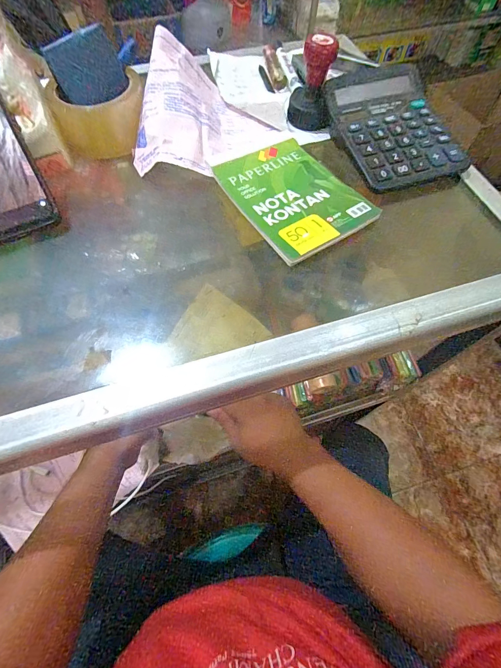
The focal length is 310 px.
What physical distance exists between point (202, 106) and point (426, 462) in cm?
110.0

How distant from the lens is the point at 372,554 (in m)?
0.305

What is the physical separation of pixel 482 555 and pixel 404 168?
1.090 m

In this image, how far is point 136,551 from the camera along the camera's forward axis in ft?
1.468

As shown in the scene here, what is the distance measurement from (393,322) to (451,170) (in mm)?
200

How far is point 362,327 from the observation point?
249 mm

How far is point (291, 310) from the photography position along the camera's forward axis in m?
0.483

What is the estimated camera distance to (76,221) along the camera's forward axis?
46.4 cm

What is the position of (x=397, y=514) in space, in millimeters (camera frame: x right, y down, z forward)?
(148, 182, 312)

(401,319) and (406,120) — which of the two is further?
(406,120)

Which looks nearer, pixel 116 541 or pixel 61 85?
pixel 61 85

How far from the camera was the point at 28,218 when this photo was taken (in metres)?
0.286

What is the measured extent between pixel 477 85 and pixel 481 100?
0.064 m

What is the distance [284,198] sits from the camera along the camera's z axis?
31.0 cm

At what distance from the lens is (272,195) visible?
312 millimetres

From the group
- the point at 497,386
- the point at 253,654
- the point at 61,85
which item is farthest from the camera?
the point at 497,386

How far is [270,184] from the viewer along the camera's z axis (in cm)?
31.9

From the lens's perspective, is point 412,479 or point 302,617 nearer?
point 302,617

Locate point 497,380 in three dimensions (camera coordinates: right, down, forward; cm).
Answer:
(85.3, 16.0, 107.3)

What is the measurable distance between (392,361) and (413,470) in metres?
0.675

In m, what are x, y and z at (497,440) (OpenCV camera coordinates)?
(0.797, 0.345, 1.003)

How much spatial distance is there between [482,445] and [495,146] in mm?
1236

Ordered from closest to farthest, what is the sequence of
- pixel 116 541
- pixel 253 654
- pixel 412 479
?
pixel 253 654, pixel 116 541, pixel 412 479
